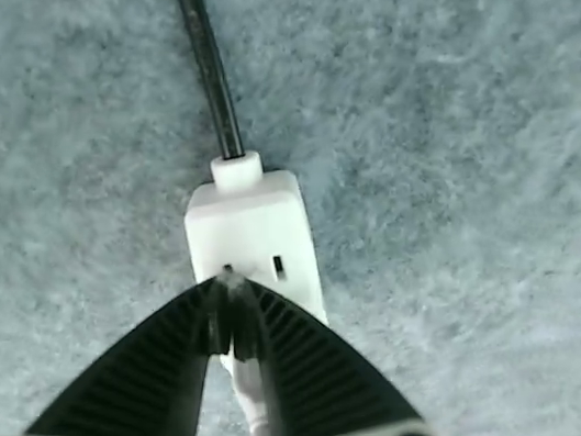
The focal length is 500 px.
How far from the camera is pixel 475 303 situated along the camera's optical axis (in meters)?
0.16

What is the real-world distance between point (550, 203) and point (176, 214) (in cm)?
10.5

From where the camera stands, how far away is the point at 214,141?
0.397 ft

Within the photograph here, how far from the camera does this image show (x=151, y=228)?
0.421ft

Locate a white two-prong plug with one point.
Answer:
(236,364)

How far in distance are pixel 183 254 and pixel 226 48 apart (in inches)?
2.16

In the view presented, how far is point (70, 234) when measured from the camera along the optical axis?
12.7 cm

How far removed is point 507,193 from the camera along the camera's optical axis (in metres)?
0.14

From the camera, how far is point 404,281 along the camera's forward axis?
150 millimetres

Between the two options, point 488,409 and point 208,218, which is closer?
point 208,218

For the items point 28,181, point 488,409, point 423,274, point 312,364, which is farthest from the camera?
point 488,409

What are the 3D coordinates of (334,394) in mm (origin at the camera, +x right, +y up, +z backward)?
(8, -31, -90)

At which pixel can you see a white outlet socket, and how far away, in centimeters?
(252, 230), 12.3 centimeters

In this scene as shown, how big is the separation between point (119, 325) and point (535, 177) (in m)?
0.12

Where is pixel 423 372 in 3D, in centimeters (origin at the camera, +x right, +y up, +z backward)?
(4.5, -5.2, -17.1)

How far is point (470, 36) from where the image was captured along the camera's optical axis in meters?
0.12

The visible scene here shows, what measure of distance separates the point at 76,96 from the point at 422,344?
12.6 cm

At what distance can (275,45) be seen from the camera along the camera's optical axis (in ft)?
0.36

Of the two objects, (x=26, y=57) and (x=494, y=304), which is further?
(x=494, y=304)
